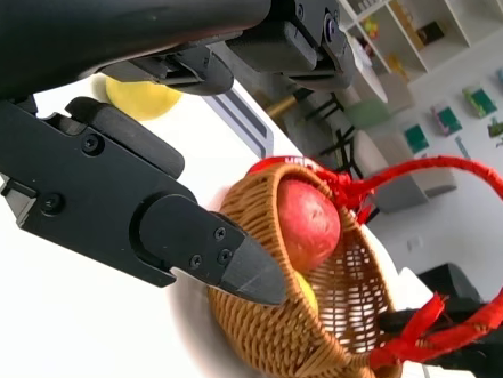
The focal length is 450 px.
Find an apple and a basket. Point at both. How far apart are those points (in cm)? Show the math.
Apple: at (307, 220), depth ≈ 33.8 cm
Basket: at (318, 334), depth ≈ 26.2 cm
Difference in the image plane ≈ 5.2 cm
Depth difference = 33.8 - 26.2 = 7.6 cm
Distance = sqrt(difference in the image plane^2 + depth difference^2) = sqrt(5.2^2 + 7.6^2) = 9.2 cm
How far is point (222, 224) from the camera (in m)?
0.111
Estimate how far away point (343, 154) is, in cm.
359.5
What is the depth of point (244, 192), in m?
0.324
